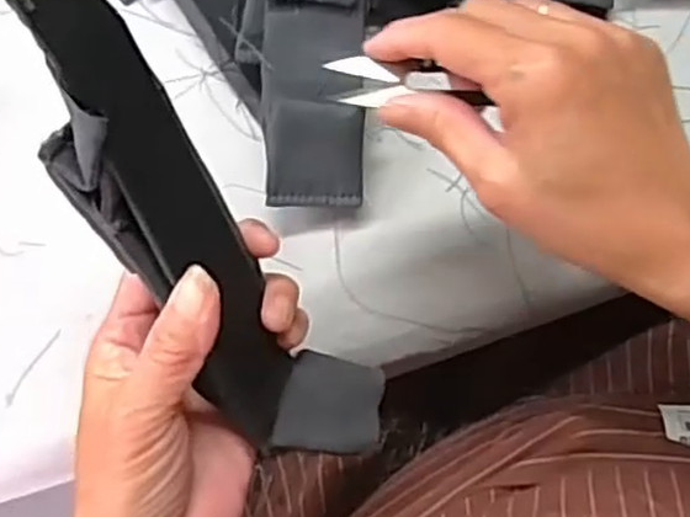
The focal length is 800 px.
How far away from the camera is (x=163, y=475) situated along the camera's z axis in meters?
0.31

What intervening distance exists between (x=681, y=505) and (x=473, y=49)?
19.9 cm

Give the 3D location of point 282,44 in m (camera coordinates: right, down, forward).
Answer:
(-0.029, -0.102, 0.379)

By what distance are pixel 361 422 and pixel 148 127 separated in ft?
0.51

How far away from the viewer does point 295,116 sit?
0.38 m

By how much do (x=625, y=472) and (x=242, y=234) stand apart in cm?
18.9

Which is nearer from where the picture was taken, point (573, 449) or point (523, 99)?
point (523, 99)

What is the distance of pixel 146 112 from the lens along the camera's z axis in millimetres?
291

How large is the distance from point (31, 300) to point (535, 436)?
0.26 m

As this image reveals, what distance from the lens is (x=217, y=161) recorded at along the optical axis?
1.322ft

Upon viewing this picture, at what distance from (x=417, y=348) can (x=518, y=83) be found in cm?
19.7

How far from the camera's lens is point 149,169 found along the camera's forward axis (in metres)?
0.29

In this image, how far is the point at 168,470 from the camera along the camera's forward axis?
0.31m

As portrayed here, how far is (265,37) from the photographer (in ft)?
1.26

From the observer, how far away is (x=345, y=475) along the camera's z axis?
0.45 m

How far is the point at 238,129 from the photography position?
420 mm

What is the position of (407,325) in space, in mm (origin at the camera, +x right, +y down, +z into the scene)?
(33, 32, 411)

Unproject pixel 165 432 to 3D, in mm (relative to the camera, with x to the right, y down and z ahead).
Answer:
(-60, 59, 306)

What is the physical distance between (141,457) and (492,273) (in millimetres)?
188
